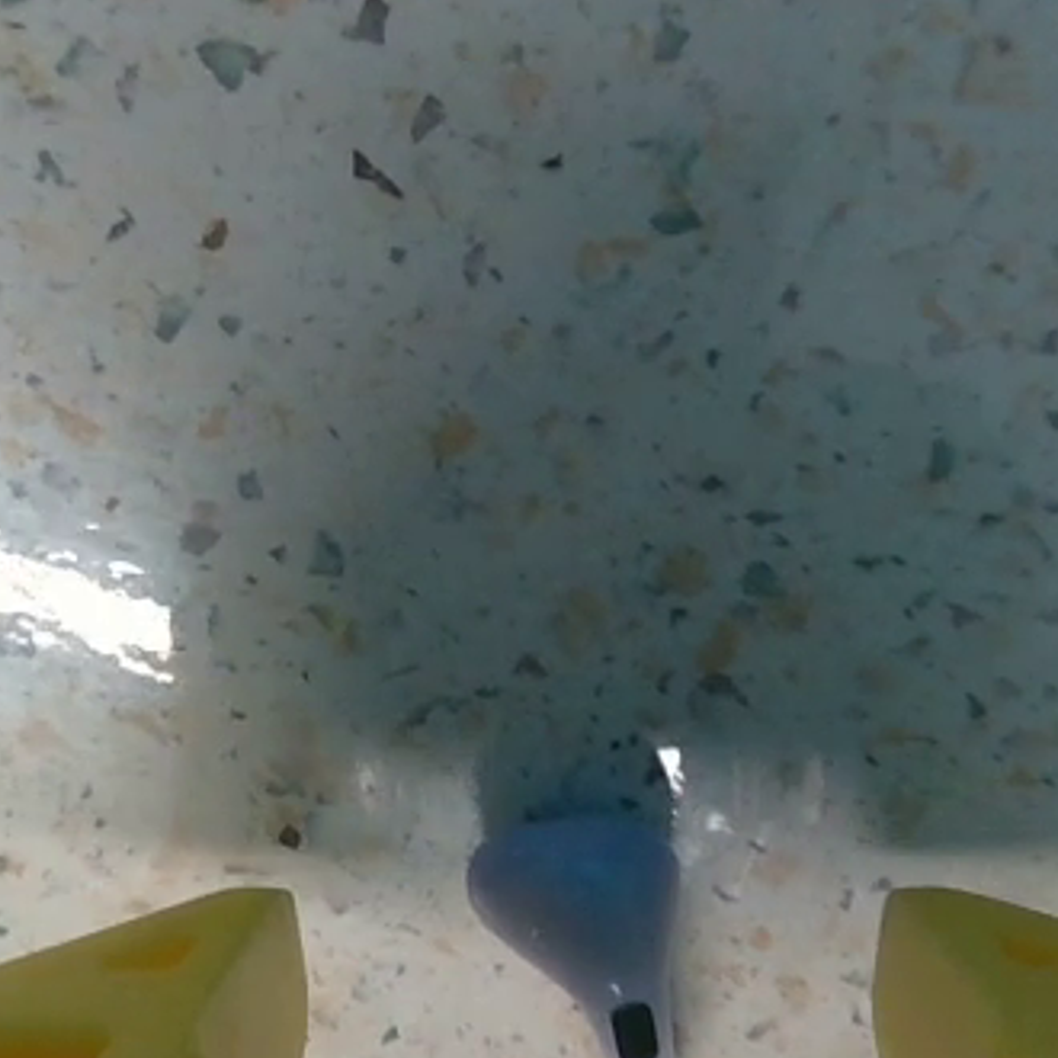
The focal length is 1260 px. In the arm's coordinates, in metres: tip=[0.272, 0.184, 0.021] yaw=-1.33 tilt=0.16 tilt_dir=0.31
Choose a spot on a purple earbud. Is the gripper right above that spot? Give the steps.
Purple earbud: pixel (578, 905)
Where the gripper would land: (587, 950)
Error right in the picture ≈ 0.000 m
Error up in the picture ≈ 0.003 m
Picture right, in the arm's axes = (cos(yaw), sin(yaw)) = (cos(-1.33), sin(-1.33)) = (0.238, -0.971)
Picture up, in the arm's axes = (-sin(yaw), cos(yaw)) = (0.971, 0.238)
Move = error right × picture right + error up × picture up = 0.000 × (0.238, -0.971) + 0.003 × (0.971, 0.238) = (0.003, 0.001) m
Goal = tip + move = (0.272, 0.184) + (0.003, 0.001) = (0.275, 0.185) m
Distance to move = √(0.003² + 0.001²) = 0.003 m
Lined up (within 0.02 m)? 0.003 < 0.02, so yes
